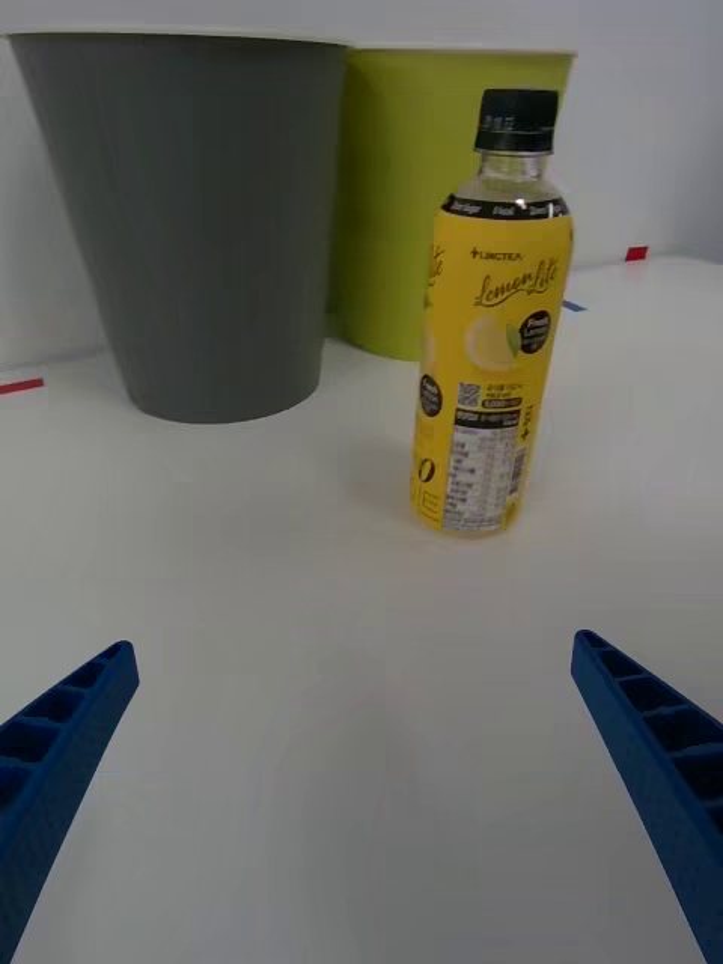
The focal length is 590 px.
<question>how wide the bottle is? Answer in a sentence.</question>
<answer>The estimated width of the bottle is 0.060 m.</answer>
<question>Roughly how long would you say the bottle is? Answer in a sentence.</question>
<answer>End to end, the bottle spans about 0.203 m.</answer>
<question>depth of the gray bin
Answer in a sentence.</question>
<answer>The camera sees the gray bin at a depth of 0.340 m.</answer>
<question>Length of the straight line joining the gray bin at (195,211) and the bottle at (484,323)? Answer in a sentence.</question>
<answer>Going straight from the gray bin to the bottle covers 0.192 m.</answer>
